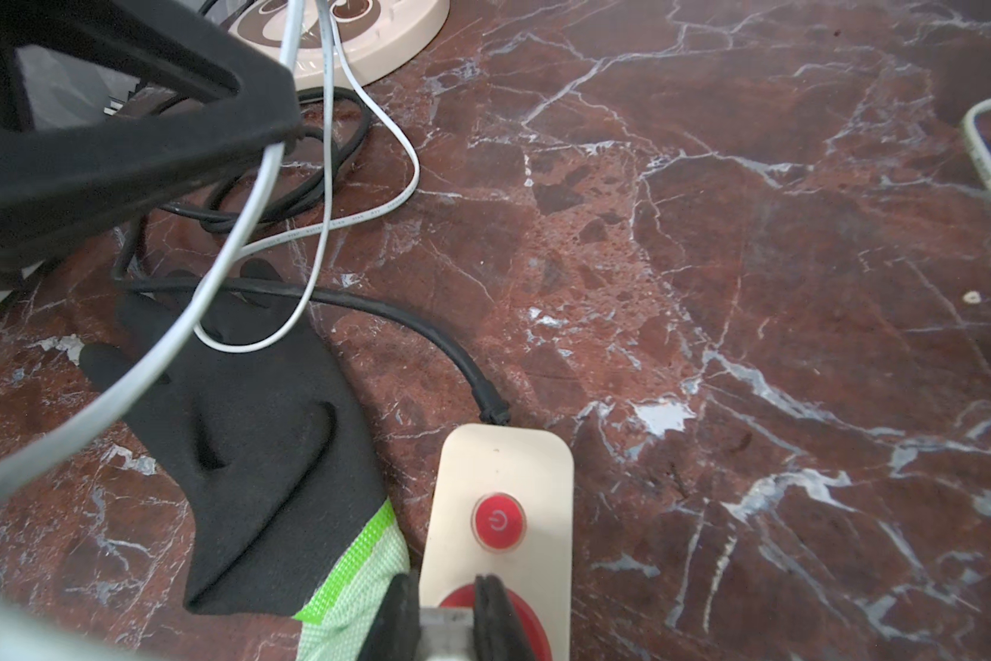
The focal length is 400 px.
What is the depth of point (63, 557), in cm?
18.8
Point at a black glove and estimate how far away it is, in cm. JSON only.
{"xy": [256, 434], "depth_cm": 18.7}
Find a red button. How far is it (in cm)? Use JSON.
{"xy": [497, 521], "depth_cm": 12.9}
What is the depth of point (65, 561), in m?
0.187
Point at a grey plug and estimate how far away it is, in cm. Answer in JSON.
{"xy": [443, 626], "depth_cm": 7.7}
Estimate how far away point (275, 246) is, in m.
0.261
